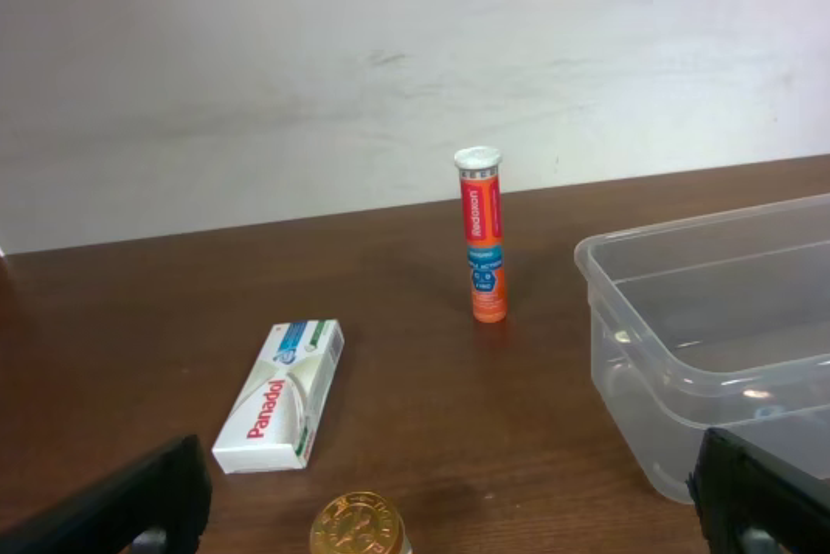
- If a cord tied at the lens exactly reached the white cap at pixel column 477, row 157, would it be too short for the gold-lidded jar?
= no
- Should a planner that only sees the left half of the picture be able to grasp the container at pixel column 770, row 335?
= no
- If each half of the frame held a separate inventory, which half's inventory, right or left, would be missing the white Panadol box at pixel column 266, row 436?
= right
